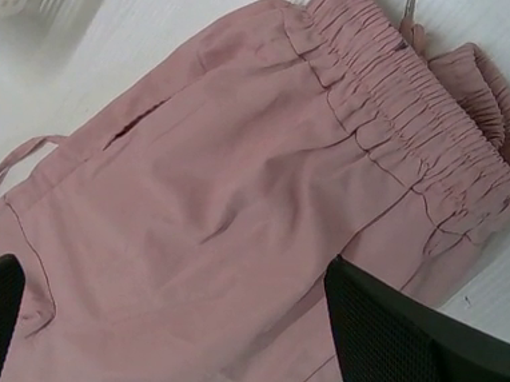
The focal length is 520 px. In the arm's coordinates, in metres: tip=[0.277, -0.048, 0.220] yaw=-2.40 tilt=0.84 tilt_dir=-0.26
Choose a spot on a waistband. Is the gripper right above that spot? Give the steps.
Waistband: at (434, 120)
Spot straight below the gripper: (336, 186)
Offset right in the image ~ 0.045 m
Offset up in the image ~ 0.037 m
Image right, in the arm's axes = (cos(yaw), sin(yaw)) = (cos(-2.40), sin(-2.40)) = (-0.737, -0.675)
Image up, in the arm's axes = (-sin(yaw), cos(yaw)) = (0.675, -0.737)
Move = offset right * image right + offset up * image up = 0.045 * (-0.737, -0.675) + 0.037 * (0.675, -0.737) = (-0.008, -0.058) m
Target = tip + move = (0.277, -0.048) + (-0.008, -0.058) = (0.269, -0.106) m
Length of the move = sqrt((-0.008)**2 + (-0.058)**2) = 0.059 m
Lined up (within 0.02 m)? 0.059 >= 0.02, so no
